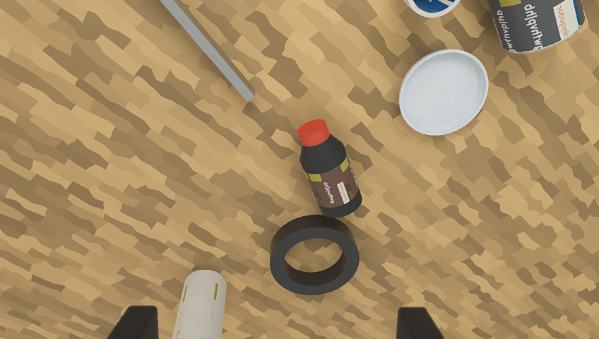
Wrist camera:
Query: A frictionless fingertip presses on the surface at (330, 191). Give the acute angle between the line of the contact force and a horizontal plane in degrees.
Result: 79°
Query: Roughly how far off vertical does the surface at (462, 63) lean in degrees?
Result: 90°
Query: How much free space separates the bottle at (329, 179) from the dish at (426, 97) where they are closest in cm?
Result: 7 centimeters
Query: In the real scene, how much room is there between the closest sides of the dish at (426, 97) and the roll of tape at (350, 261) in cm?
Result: 14 centimeters
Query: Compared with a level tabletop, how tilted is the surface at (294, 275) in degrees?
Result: 90°
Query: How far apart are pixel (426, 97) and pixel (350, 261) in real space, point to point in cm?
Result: 21 centimeters
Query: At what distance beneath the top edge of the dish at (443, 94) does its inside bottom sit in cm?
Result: 1 centimeter
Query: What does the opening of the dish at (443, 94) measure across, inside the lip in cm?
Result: 8 centimeters
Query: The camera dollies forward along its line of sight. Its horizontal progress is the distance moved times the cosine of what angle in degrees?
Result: 60°
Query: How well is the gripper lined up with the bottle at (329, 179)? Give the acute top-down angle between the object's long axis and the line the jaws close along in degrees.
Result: 68°
